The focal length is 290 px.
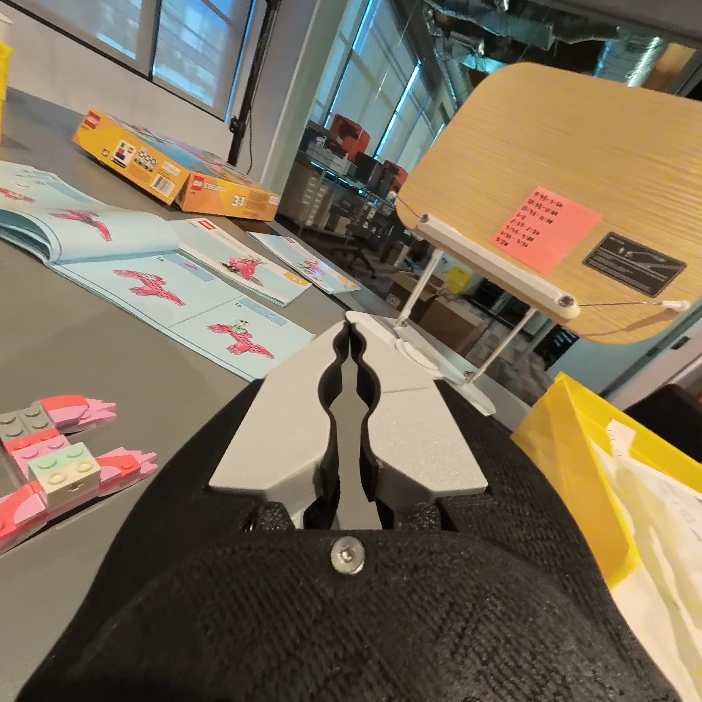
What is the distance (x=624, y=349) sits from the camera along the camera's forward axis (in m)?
3.366

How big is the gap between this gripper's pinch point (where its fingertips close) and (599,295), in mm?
295

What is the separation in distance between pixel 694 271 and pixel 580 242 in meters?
0.093

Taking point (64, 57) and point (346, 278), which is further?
point (64, 57)

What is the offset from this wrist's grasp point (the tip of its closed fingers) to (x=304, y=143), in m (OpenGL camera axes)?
(-0.544, 2.389, -3.257)

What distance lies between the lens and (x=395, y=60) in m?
4.208

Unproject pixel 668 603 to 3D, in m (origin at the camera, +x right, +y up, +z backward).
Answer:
(0.163, -0.130, -0.151)

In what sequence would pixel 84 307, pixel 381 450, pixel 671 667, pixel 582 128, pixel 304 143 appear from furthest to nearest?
pixel 304 143 → pixel 582 128 → pixel 84 307 → pixel 671 667 → pixel 381 450

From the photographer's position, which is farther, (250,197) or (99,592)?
(250,197)

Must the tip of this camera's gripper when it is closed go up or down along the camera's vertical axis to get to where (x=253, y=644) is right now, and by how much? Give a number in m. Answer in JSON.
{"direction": "down", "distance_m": 0.054}

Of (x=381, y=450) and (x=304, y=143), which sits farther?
(x=304, y=143)

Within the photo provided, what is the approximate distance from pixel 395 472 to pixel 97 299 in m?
0.269

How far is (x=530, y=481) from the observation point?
6.5 cm

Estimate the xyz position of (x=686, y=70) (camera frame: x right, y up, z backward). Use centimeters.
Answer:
(213.3, 178.2, -187.1)

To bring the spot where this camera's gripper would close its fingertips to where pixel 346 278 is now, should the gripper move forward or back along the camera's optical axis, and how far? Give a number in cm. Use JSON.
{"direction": "forward", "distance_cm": 46.0}

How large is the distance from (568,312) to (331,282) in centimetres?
35.3

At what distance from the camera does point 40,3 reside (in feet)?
5.939

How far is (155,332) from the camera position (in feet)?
0.749

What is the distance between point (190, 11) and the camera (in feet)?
7.694

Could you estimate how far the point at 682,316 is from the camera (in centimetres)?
298.0

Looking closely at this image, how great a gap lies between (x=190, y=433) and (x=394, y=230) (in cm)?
413.9

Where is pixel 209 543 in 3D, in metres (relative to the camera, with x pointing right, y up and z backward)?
(-0.027, -0.036, -0.055)

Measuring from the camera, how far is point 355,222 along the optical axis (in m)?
4.528

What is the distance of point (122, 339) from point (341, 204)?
452.7 centimetres

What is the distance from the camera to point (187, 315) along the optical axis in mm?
262

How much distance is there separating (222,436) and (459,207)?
1.322 feet

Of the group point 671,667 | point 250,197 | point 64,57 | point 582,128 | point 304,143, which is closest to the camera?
point 671,667
